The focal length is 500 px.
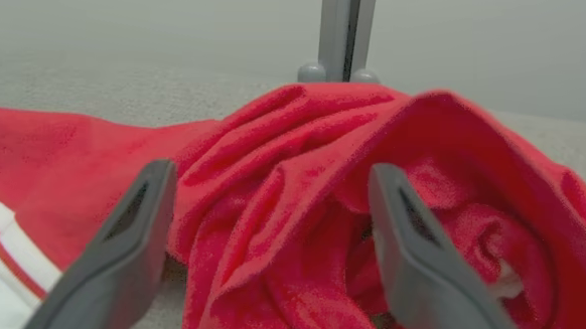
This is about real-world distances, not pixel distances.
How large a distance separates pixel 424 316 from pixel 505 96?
23.62 inches

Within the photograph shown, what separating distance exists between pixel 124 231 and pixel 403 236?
49mm

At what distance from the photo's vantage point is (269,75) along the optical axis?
677mm

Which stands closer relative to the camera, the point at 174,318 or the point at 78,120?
the point at 174,318

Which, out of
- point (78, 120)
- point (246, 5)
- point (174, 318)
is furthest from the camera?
point (246, 5)

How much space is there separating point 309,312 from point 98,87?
0.860ft

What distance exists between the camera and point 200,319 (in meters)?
0.140

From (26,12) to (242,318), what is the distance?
0.731 metres

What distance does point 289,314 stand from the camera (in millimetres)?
142

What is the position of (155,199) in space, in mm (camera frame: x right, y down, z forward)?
(-26, 7, 93)

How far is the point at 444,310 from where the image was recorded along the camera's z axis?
75mm

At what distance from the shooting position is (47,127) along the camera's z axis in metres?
0.217

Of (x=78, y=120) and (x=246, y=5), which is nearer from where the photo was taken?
(x=78, y=120)

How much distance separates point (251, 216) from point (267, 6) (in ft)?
1.695

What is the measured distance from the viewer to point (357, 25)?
2.012 ft

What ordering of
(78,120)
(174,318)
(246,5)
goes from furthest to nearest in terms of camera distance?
1. (246,5)
2. (78,120)
3. (174,318)

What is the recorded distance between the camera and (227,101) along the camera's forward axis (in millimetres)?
337

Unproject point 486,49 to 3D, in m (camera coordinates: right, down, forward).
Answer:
(0.230, -0.137, 0.589)

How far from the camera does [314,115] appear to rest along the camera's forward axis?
167 millimetres

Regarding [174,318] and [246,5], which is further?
[246,5]

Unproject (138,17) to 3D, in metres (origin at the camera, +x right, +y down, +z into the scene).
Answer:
(-0.213, -0.203, 0.667)

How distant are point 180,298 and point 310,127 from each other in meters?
0.089

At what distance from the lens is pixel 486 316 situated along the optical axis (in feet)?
0.237
